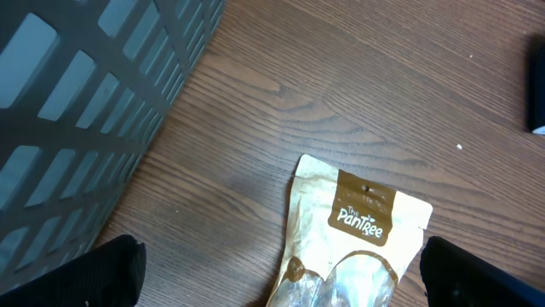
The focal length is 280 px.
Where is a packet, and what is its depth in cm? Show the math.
Pixel: (358, 222)
Opposite edges: (287, 230), (409, 263)
Size in the image = √((409 - 287)² + (263 - 230)²) = 126 px
Actual size ≈ 13.5 cm
Distance = focal length × actual size / size in the image = 280 × 13.5 / 126 = 30.0 cm
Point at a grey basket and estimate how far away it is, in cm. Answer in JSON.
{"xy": [99, 56], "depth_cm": 11.2}
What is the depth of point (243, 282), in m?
0.280
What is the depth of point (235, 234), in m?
0.283
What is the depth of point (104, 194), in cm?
21.3
